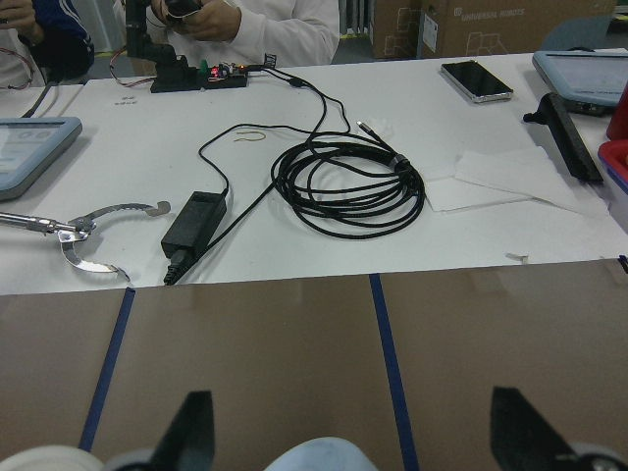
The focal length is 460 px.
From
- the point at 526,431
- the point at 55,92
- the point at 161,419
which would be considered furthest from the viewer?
the point at 55,92

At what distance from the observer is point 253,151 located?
761mm

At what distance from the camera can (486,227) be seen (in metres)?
0.601

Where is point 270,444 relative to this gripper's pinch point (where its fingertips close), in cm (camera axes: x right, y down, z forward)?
(-4.5, 9.4, 17.3)

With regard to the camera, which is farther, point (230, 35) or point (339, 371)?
point (230, 35)

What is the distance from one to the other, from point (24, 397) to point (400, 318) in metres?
0.320

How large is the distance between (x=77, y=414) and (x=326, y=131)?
0.574 meters

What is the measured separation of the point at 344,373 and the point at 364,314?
0.062 metres

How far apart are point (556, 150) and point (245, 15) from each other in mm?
788

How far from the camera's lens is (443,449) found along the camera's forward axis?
1.064ft

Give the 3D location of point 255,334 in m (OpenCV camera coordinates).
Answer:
(-0.053, 0.087, 0.402)

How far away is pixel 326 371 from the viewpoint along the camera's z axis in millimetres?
374

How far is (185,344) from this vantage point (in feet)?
1.305

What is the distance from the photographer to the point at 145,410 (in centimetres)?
35.6

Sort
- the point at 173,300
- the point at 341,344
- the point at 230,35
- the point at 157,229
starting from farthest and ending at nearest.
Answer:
1. the point at 230,35
2. the point at 157,229
3. the point at 173,300
4. the point at 341,344

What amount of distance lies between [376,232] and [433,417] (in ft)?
0.974

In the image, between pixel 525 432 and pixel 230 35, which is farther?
pixel 230 35

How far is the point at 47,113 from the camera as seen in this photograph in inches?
35.29

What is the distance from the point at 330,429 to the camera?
0.338 metres

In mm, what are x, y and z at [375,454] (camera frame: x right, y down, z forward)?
(42, 156, 324)

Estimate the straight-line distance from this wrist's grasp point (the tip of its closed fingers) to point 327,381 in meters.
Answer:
0.215

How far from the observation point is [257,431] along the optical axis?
0.340m

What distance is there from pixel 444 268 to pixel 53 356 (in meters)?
0.419

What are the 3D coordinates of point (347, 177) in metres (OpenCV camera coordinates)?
(0.048, -0.088, 0.690)

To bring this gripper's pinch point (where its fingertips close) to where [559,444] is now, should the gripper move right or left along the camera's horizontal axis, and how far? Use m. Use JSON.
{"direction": "right", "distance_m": 0.048}

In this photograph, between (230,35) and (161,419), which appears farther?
(230,35)

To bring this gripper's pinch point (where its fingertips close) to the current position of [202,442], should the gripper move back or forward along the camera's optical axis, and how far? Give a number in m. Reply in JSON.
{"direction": "back", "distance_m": 0.028}
